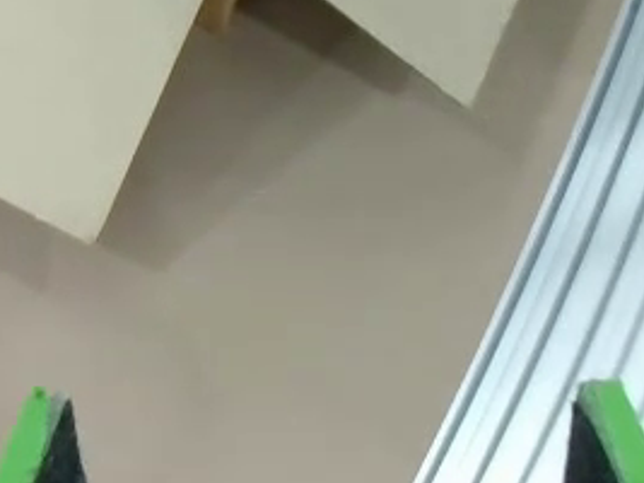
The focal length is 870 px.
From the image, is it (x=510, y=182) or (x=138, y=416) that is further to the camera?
(x=510, y=182)

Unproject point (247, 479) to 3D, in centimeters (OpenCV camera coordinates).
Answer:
(-3.3, 10.8, 38.6)

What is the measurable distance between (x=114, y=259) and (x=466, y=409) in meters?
0.279

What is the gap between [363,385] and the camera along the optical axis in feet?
1.304

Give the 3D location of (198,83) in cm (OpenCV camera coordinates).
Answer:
(-5.6, -7.2, 39.3)

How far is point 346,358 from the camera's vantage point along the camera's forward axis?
1.302 feet

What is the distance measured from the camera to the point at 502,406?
1.860 ft

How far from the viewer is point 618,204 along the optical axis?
0.594 metres

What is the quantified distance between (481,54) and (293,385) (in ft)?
0.549

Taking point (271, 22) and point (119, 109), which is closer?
point (119, 109)

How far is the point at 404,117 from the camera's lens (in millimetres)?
408

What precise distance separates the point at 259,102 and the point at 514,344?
10.66 inches

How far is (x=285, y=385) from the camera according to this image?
0.391 meters

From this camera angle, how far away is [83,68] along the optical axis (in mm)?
317

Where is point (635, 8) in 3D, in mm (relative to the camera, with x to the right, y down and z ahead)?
(236, -170, 610)

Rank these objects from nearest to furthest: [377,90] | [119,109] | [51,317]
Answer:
[119,109], [51,317], [377,90]

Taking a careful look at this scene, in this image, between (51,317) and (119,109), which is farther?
(51,317)

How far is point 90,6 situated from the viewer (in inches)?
12.09

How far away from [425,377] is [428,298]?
37 millimetres

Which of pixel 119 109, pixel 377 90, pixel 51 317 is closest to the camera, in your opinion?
pixel 119 109

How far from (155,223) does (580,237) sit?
1.062 feet

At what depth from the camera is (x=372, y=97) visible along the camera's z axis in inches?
16.00

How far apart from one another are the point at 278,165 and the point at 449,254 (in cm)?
9.0
